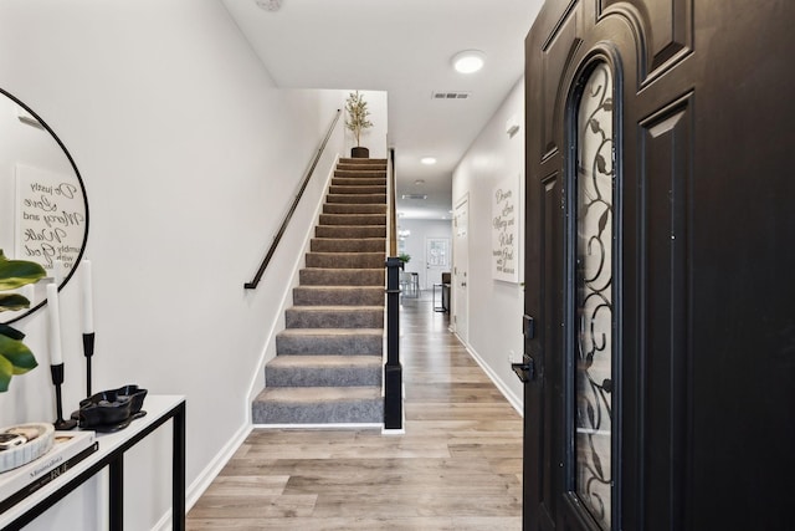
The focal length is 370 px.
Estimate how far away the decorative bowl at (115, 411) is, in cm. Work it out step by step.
Edges: (73, 414), (146, 395)
Real size ≈ 21.5 cm
Apparent size = sqrt((146 - 73)^2 + (414 - 395)^2) = 75 px
Depth = focal length * real size / apparent size = 370 * 21.5 / 75 = 106.1 cm
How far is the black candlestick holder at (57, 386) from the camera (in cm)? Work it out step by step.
Edges: (53, 364), (66, 430)
Real size ≈ 18.6 cm
Apparent size = sqrt((66 - 53)^2 + (430 - 364)^2) = 67 px
Depth = focal length * real size / apparent size = 370 * 18.6 / 67 = 102.7 cm
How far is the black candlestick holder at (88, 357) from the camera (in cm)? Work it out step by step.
Edges: (88, 333), (88, 397)
Real size ≈ 19.1 cm
Apparent size = 397 - 333 = 64 px
Depth = focal length * real size / apparent size = 370 * 19.1 / 64 = 110.4 cm
